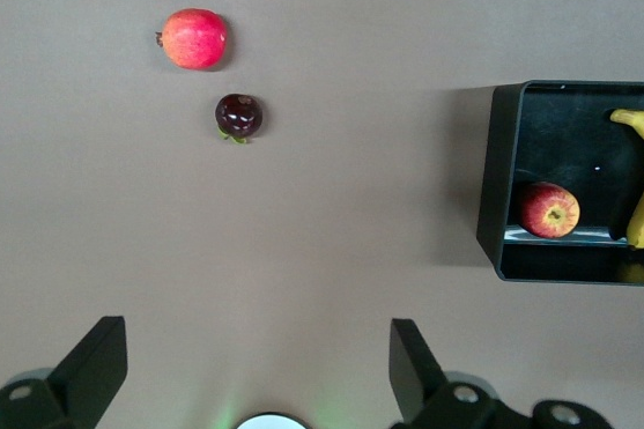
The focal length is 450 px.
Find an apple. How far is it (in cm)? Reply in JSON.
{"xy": [550, 211], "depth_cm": 55.6}
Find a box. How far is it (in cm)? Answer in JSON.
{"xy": [496, 179], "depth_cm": 56.4}
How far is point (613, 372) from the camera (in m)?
0.672
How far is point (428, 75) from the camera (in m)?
0.594
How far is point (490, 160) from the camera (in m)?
0.589
